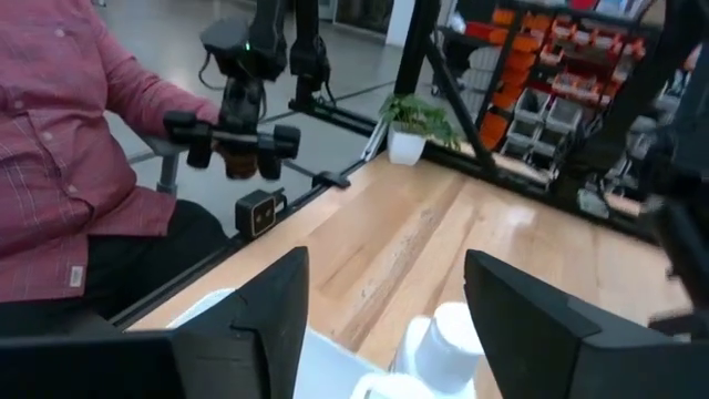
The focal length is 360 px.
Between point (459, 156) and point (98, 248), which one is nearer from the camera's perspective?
point (98, 248)

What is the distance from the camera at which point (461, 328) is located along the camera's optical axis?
6.05 inches

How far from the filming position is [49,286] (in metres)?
0.514

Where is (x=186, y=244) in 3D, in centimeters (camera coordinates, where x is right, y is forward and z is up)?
(-31.6, 66.8, -7.5)

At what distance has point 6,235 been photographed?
48.9 cm

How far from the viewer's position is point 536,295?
74mm

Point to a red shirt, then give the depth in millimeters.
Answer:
(76, 166), 554 millimeters

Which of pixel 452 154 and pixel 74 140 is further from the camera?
pixel 452 154

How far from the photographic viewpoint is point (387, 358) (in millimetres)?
349

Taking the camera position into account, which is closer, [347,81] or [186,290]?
[186,290]

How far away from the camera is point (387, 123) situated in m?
0.731

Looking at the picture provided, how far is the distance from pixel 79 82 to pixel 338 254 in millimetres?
483

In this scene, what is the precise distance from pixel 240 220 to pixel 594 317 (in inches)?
16.53

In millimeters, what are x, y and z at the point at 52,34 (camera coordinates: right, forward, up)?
(-449, 526, 251)

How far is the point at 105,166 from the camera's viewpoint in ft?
1.973

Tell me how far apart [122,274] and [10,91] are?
11.92 inches

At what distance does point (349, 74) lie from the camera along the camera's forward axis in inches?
171.76

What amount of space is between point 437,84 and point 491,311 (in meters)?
0.718
